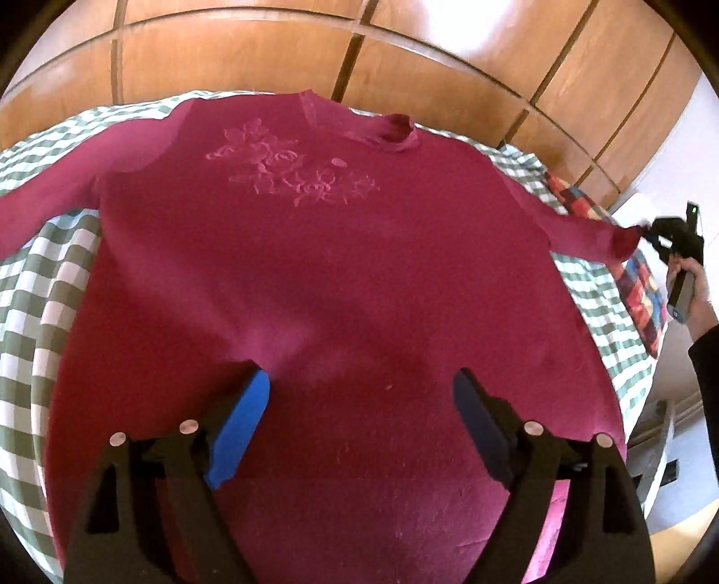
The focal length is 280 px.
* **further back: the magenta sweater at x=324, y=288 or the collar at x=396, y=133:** The collar
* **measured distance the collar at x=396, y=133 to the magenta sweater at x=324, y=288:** 24.5 centimeters
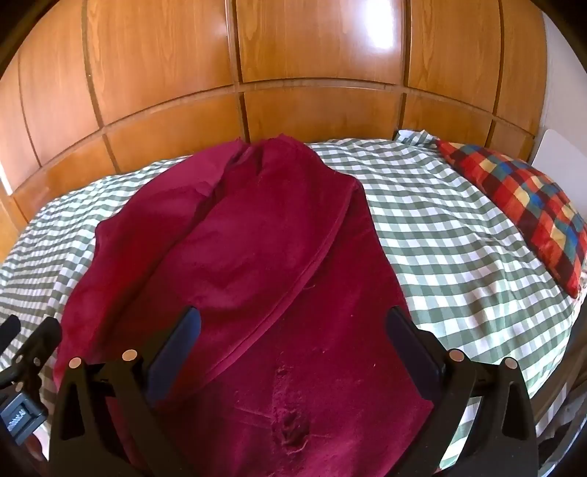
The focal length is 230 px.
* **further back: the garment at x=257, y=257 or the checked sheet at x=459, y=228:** The checked sheet
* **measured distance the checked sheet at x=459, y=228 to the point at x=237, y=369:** 31.9 centimeters
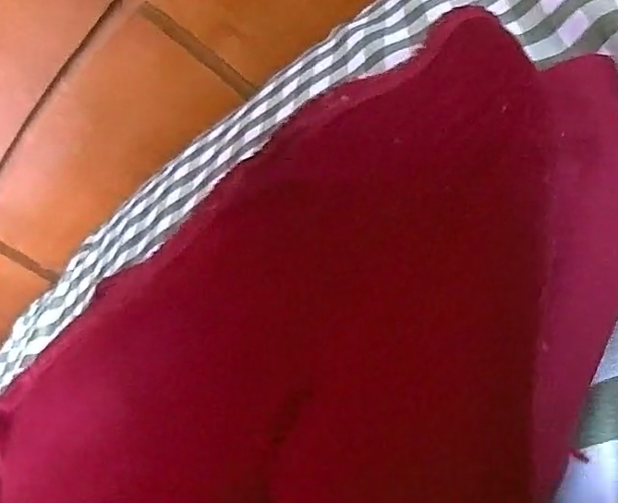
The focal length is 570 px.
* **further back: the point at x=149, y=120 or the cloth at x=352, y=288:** The point at x=149, y=120
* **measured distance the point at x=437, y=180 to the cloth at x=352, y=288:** 4.0 centimeters
